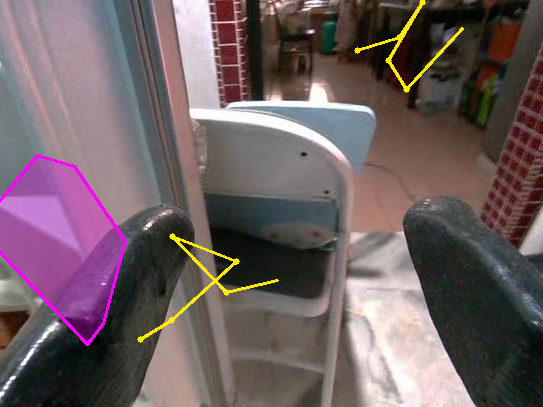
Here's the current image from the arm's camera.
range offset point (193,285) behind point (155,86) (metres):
0.130
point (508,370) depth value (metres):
0.061
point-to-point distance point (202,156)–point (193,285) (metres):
0.157
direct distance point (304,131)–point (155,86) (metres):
0.204
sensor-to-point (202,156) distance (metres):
0.389
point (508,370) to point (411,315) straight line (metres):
1.113
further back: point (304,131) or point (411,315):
point (411,315)
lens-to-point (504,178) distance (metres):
1.185
